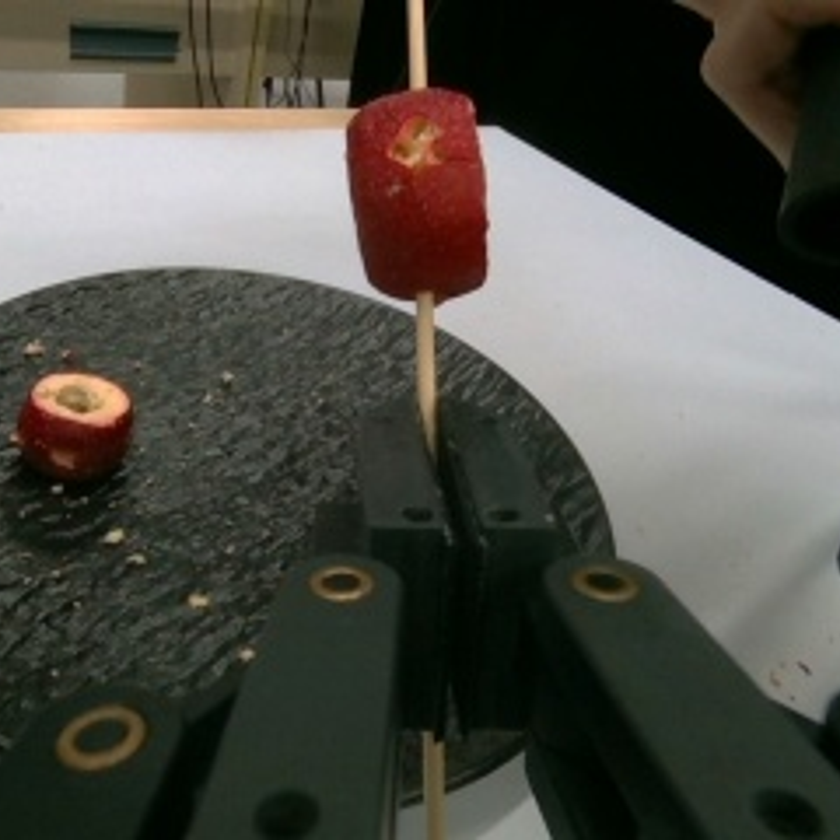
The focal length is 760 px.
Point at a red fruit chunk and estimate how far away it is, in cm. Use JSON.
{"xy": [75, 428], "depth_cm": 19.9}
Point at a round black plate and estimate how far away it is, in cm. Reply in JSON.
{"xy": [22, 579], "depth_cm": 17.9}
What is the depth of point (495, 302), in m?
0.38
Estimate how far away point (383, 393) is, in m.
0.27
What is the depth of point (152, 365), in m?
0.26
